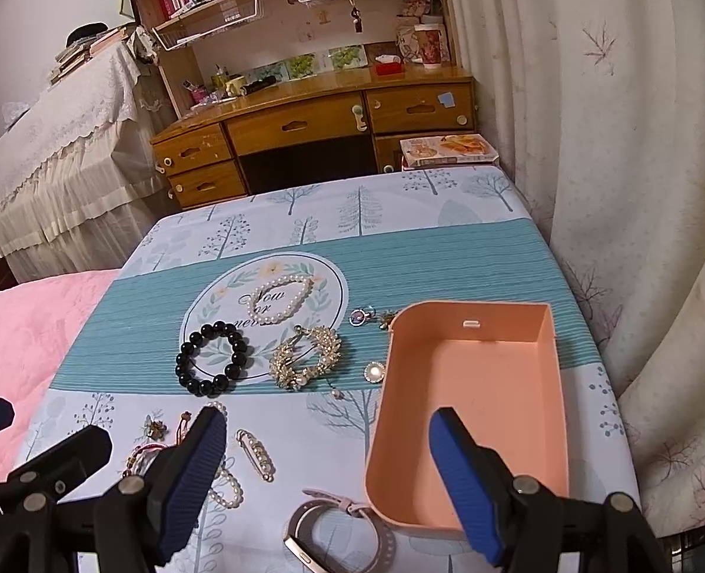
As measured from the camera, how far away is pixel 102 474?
258 mm

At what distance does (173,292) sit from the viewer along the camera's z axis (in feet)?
1.505

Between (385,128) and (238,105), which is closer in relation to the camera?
(385,128)

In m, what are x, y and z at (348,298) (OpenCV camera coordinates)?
(-0.005, 0.013, 0.382)

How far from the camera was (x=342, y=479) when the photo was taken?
9.39 inches

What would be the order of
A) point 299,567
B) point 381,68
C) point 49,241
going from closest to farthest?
point 299,567 → point 381,68 → point 49,241

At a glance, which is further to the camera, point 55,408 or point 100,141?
point 100,141

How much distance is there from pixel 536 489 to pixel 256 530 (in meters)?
0.226

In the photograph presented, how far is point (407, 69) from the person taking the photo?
112.0 centimetres

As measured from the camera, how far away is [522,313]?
0.274 metres

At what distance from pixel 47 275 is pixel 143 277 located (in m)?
1.766

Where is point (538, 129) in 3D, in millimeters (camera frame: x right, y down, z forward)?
(353, -302, 570)

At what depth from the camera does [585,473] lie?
0.197 meters

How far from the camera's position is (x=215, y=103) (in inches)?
53.16

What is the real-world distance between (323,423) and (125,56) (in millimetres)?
1610

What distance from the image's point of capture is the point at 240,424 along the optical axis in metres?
0.288

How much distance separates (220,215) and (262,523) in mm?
525

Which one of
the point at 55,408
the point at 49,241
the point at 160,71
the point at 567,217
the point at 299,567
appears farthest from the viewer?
the point at 49,241

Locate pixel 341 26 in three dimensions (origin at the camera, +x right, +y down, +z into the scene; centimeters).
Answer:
(-2.5, -115.0, 128.2)

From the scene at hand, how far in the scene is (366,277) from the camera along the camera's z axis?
15.94 inches

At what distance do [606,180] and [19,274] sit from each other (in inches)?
108.70

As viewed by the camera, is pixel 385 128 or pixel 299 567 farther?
pixel 385 128

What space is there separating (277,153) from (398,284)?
40.60 inches
